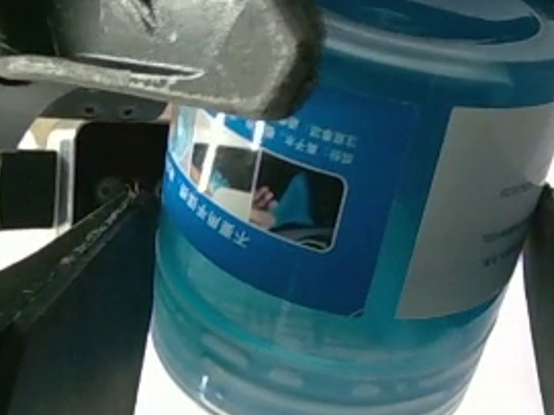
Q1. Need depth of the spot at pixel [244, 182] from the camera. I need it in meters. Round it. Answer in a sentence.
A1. The spot at pixel [244, 182] appears at a camera distance of 0.12 m.

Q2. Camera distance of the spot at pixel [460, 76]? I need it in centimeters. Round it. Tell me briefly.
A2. The spot at pixel [460, 76] sits 10 cm from the camera.

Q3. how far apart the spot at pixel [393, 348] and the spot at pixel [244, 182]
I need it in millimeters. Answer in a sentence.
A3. The straight-line distance between the spot at pixel [393, 348] and the spot at pixel [244, 182] is 34 mm.

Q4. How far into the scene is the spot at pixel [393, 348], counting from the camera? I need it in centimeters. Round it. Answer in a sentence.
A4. The range from the camera to the spot at pixel [393, 348] is 12 cm.

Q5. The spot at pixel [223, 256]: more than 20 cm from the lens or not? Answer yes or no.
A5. No.

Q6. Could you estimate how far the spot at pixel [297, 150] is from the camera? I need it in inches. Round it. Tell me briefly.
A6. The spot at pixel [297, 150] sits 4 in from the camera.

